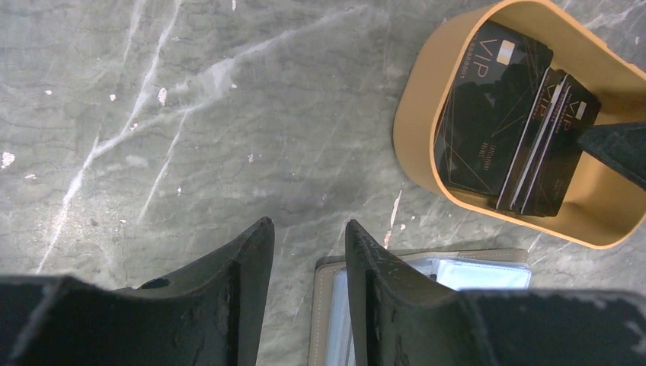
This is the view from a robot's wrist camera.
Given the spot at pixel (419, 196) and the spot at pixel (135, 189), the farther one from the lens is the spot at pixel (419, 196).
From the lens, the spot at pixel (39, 17) is about 5 inches away.
The z-distance from the camera to the spot at pixel (229, 209) is 7 inches.
Comparing the spot at pixel (302, 120) with the spot at pixel (216, 314), the object at greater depth is the spot at pixel (302, 120).
Seen from the camera, the spot at pixel (294, 72) lies at a depth of 6 inches.
